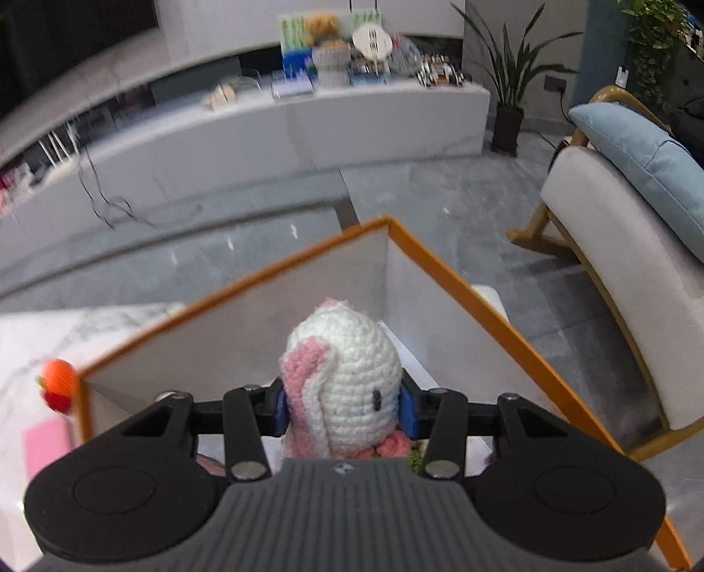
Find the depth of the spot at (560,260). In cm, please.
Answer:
86.2 cm
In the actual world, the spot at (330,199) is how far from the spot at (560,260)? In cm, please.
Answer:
76.7 cm
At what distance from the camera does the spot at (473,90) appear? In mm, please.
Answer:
1007 mm
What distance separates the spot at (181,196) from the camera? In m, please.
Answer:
1.106 m
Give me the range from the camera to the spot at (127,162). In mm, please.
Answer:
927 mm
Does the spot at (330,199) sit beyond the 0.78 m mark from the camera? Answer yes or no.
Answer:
Yes
